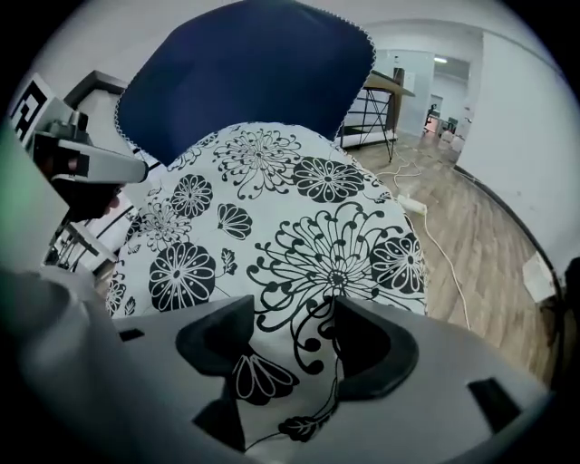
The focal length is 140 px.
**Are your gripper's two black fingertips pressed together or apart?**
Apart, with a gap between

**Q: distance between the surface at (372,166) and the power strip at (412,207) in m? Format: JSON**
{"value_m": 0.66}

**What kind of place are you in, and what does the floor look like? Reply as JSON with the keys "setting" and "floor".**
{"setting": "indoor room", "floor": "wood-look planks"}

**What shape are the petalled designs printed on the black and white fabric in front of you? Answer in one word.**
Flowers

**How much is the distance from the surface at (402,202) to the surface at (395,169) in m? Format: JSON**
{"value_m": 0.66}

